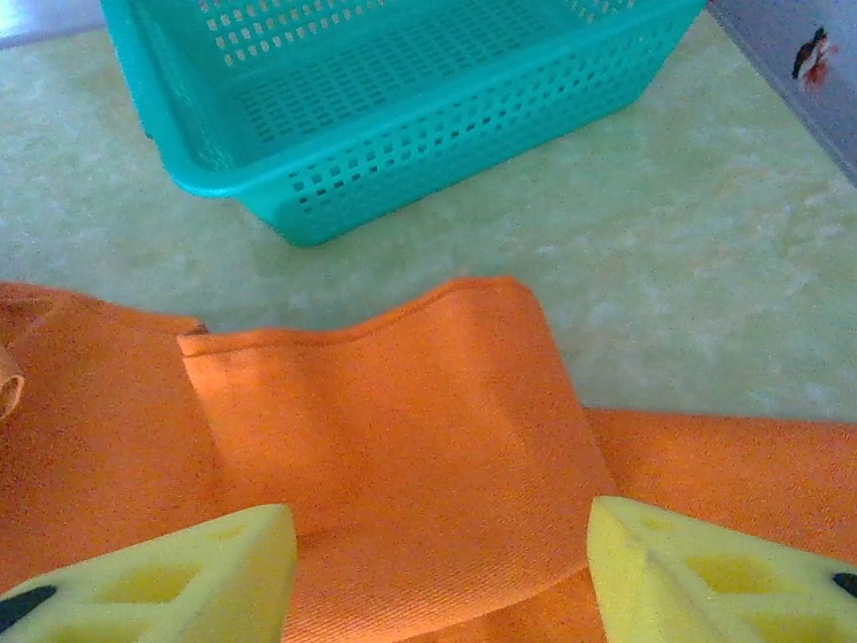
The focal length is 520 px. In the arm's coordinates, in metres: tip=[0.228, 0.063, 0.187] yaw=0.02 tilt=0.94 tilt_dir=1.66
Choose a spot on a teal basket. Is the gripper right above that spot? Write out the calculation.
Teal basket: at (319, 113)
Spot straight below the gripper: (476, 571)
Gap right in the picture ~ -0.105 m
Gap up in the picture ~ 0.325 m
Picture right, in the arm's axes = (cos(yaw), sin(yaw)) = (cos(0.02), sin(0.02)) = (1.000, 0.020)
Picture up, in the arm's axes = (-sin(yaw), cos(yaw)) = (-0.020, 1.000)
Move = gap right * picture right + gap up * picture up = -0.105 * (1.000, 0.020) + 0.325 * (-0.020, 1.000) = (-0.112, 0.323) m
Target = tip + move = (0.228, 0.063) + (-0.112, 0.323) = (0.116, 0.386) m
Length of the move = sqrt((-0.112)**2 + 0.323**2) = 0.342 m
Lined up (within 0.02 m)? 0.342 >= 0.02, so no
